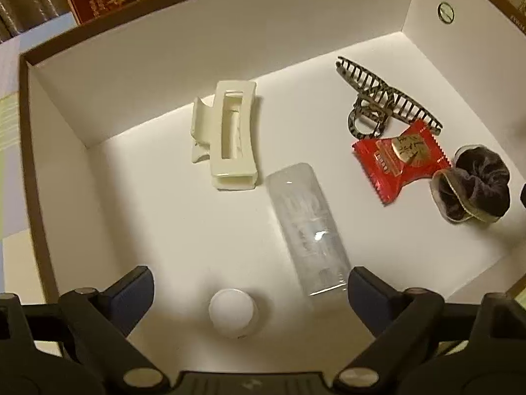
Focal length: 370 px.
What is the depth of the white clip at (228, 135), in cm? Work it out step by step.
Actual size ≈ 4.0 cm
Edge pixels: (192, 136), (250, 135)
Size in the image = √((250 - 192)² + (136 - 135)²) = 58 px
Distance from the camera = focal length × actual size / size in the image = 370 × 4.0 / 58 = 25.5 cm
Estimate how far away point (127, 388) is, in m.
0.057
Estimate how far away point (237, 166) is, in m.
0.241
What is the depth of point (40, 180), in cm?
15.5
